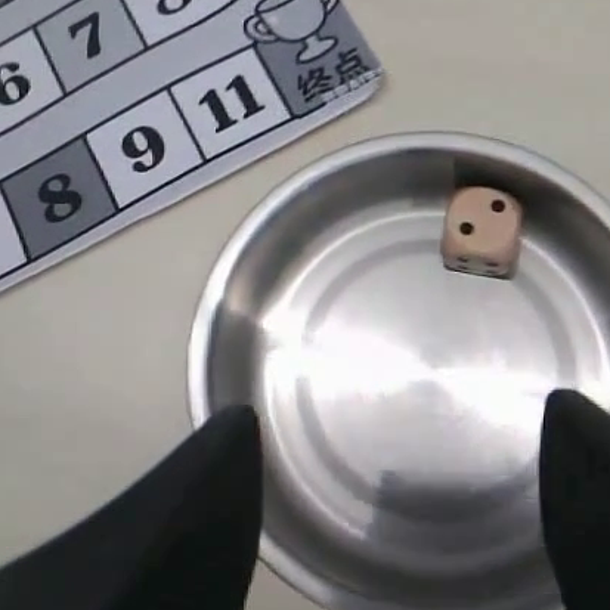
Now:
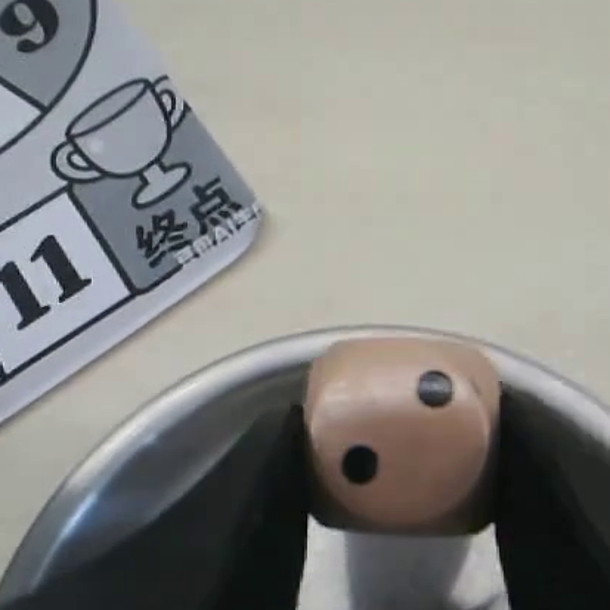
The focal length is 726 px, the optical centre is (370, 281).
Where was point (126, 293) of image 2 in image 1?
[287, 116]
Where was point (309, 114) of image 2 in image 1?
[421, 11]
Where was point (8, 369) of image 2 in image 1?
[208, 156]
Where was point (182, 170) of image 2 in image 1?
[331, 41]
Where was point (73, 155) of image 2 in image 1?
[258, 24]
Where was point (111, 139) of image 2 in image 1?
[285, 16]
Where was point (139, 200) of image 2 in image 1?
[301, 58]
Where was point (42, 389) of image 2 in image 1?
[229, 170]
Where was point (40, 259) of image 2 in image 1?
[232, 89]
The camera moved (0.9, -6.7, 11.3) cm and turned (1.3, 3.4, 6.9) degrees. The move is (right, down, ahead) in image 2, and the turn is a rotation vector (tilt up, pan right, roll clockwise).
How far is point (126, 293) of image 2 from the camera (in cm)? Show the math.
In image 1: (287, 116)
Lens distortion: small
With the camera's turn undone = (287, 116) rotated by (-1.3, -3.4, -6.9) degrees = (225, 146)
Parallax in y = 146 - 293 = -147 px
Pixels from centre = 146 - 281 = -135 px
Depth = (focal length · move down - pixels from centre · move ahead) / parallax = (726 · (-6.7) - (-135) · 11.3) / (-147) = (-4864.2 - (-1525.5)) / (-147) = -3338.7 / (-147) = 22.7 cm
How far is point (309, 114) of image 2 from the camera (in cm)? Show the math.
In image 1: (421, 11)
Lens distortion: small
With the camera's turn undone = (421, 11) rotated by (-1.3, -3.4, -6.9) degrees = (346, 28)
Parallax in y = 28 - 114 = -86 px
Pixels from centre = 28 - 281 = -253 px
Depth = (focal length · move down - pixels from centre · move ahead) / parallax = (726 · (-6.7) - (-253) · 11.3) / (-86) = (-4864.2 - (-2858.9)) / (-86) = -2005.3 / (-86) = 23.3 cm
